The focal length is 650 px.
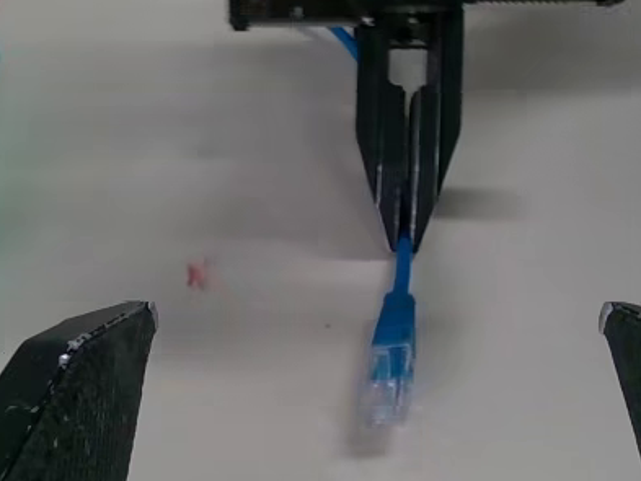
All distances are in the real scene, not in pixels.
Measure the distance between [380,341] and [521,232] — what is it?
69 mm

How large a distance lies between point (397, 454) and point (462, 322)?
0.151 feet

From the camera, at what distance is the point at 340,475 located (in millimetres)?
165

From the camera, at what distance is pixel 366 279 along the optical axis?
205 mm

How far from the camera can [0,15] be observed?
1.081 feet

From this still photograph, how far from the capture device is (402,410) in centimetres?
17.6

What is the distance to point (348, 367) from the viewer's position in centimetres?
18.5

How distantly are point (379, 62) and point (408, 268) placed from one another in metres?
0.063

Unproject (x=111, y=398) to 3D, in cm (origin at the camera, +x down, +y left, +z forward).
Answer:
(2.0, 2.7, 8.1)

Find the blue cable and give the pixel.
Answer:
[390,346]

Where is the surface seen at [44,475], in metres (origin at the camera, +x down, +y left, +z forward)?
(0.023, 0.027, 0.062)

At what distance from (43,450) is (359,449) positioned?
11.9cm

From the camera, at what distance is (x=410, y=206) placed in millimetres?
205

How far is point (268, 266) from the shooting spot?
0.211m

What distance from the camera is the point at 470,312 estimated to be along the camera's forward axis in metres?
0.194
